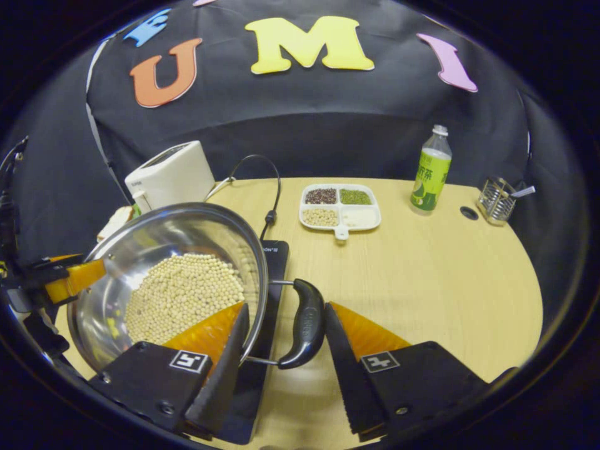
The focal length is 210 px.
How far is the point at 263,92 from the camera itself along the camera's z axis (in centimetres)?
45.7

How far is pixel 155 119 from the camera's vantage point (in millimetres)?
466

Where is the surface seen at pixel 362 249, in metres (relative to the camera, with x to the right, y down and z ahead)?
(0.107, 0.047, 0.325)

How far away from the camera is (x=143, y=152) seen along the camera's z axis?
1.791 ft

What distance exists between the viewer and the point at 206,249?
24.0cm

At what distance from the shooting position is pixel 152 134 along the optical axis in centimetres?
50.5

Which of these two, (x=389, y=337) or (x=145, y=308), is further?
(x=145, y=308)

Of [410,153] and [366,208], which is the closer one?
[366,208]

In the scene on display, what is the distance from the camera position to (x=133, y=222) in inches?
8.37

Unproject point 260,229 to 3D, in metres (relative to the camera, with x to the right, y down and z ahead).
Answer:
(-0.076, 0.010, 0.377)

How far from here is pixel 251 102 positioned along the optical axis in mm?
477

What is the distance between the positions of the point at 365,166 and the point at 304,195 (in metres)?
0.30

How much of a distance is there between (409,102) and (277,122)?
417 mm

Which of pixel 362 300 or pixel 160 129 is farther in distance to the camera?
pixel 160 129

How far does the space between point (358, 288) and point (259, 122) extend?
56.0cm

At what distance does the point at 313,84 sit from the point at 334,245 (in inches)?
19.97

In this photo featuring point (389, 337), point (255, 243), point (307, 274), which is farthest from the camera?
point (307, 274)

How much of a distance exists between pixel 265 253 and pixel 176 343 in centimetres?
19.1

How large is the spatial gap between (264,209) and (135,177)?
296mm

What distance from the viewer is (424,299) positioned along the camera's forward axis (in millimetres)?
233

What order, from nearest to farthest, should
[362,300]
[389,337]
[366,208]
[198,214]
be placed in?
[389,337] → [198,214] → [362,300] → [366,208]

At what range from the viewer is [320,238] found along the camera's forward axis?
354 mm

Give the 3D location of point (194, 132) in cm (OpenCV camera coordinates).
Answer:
(-34.1, -35.3, 52.6)
